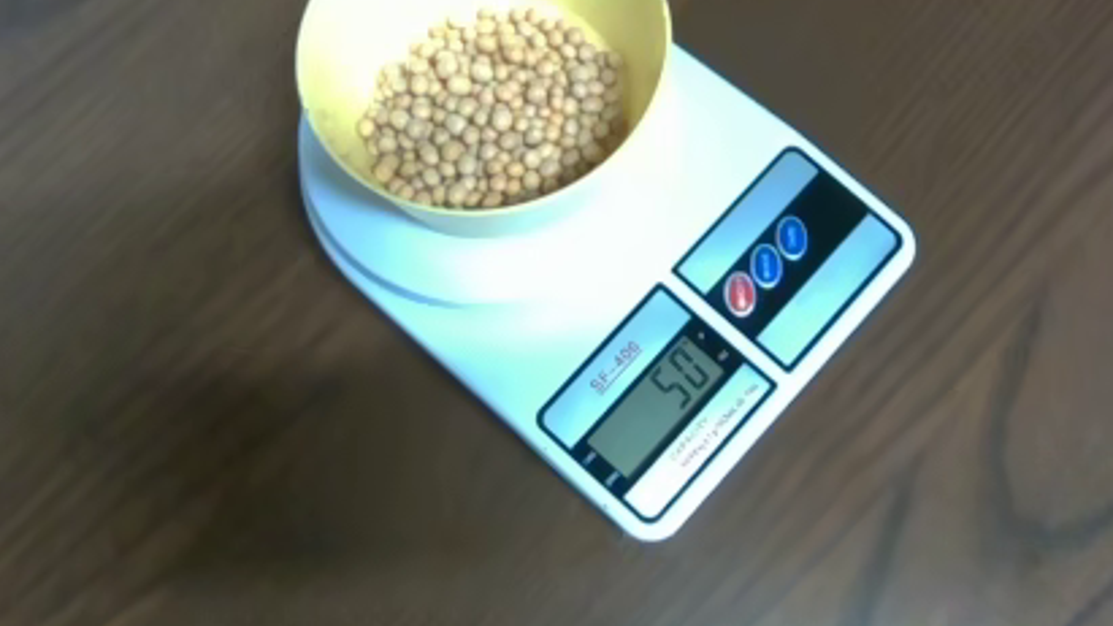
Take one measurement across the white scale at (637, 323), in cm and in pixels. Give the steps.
True size ≈ 15.1 cm
Edges: (451, 371), (713, 74)
Apparent size = √((713 - 451)² + (371 - 74)²) = 396 px
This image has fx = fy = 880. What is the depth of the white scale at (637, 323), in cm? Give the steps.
Distance = focal length · true size / apparent size = 880 · 15.1 / 396 = 33.6 cm
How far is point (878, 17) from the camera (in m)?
0.361
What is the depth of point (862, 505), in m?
0.310
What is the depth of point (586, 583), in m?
0.312
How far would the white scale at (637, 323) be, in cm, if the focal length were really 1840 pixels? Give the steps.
Distance = focal length · true size / apparent size = 1840 · 15.1 / 396 = 70.2 cm
